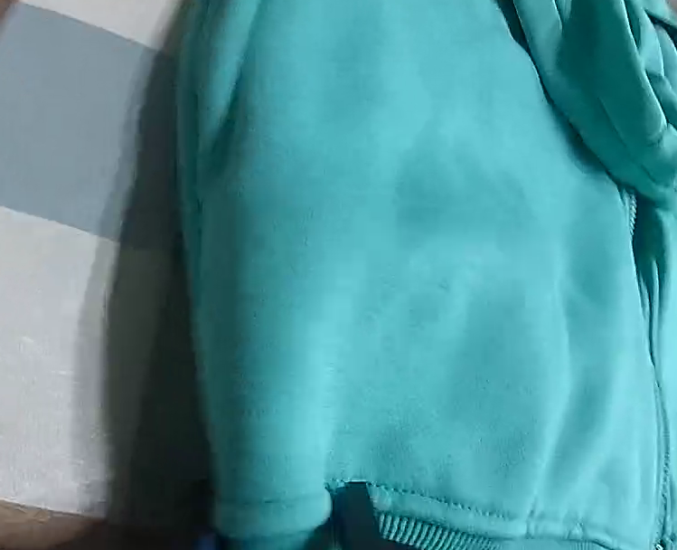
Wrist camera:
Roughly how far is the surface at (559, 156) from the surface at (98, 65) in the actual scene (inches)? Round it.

Roughly 8 in.

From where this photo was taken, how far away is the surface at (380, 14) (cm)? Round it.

Roughly 19 cm.

